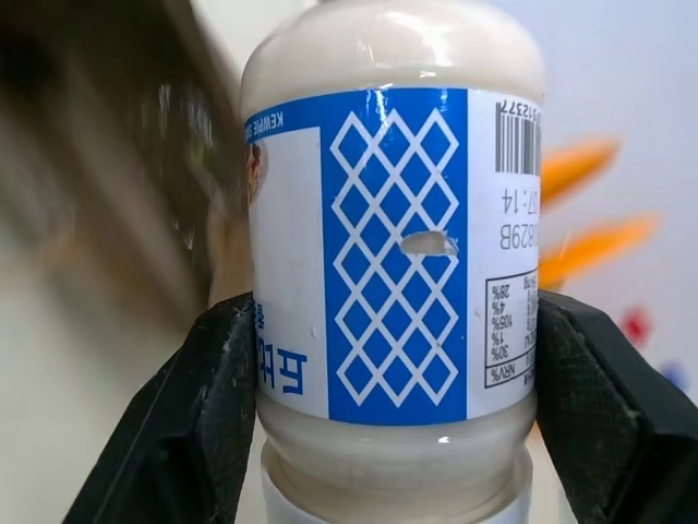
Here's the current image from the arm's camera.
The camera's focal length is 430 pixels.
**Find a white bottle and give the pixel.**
(x=393, y=250)

